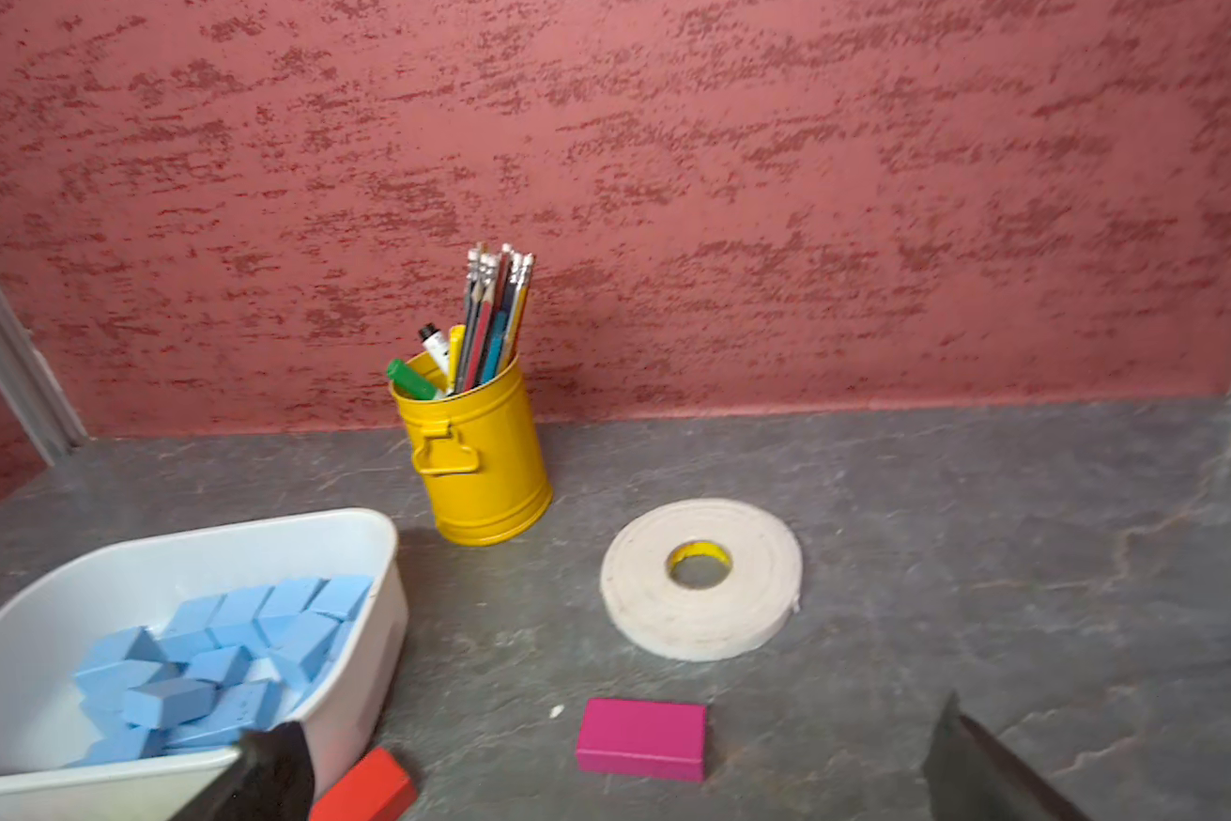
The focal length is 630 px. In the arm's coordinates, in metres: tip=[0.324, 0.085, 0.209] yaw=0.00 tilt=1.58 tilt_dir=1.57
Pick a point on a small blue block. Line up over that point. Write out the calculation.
Small blue block: at (168, 703)
Where the gripper would land: below the image
Offset right in the image ~ -0.267 m
Offset up in the image ~ 0.170 m
Image right, in the arm's axes = (cos(yaw), sin(yaw)) = (cos(0.00), sin(0.00)) = (1.000, 0.000)
Image up, in the arm's axes = (-sin(yaw), cos(yaw)) = (0.000, 1.000)
Move = offset right * image right + offset up * image up = -0.267 * (1.000, 0.000) + 0.170 * (0.000, 1.000) = (-0.267, 0.170) m
Target = tip + move = (0.324, 0.085) + (-0.267, 0.170) = (0.057, 0.255) m
Length of the move = sqrt((-0.267)**2 + 0.170**2) = 0.317 m
Lined up to begin with (within 0.02 m)? 0.317 >= 0.02, so no
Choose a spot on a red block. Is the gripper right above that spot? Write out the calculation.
Red block: at (362, 804)
Where the gripper would land: below the image
Offset right in the image ~ -0.151 m
Offset up in the image ~ 0.124 m
Image right, in the arm's axes = (cos(yaw), sin(yaw)) = (cos(0.00), sin(0.00)) = (1.000, 0.000)
Image up, in the arm's axes = (-sin(yaw), cos(yaw)) = (0.000, 1.000)
Move = offset right * image right + offset up * image up = -0.151 * (1.000, 0.000) + 0.124 * (0.000, 1.000) = (-0.151, 0.124) m
Target = tip + move = (0.324, 0.085) + (-0.151, 0.124) = (0.173, 0.209) m
Length of the move = sqrt((-0.151)**2 + 0.124**2) = 0.195 m
Lined up (within 0.02 m)? 0.195 >= 0.02, so no
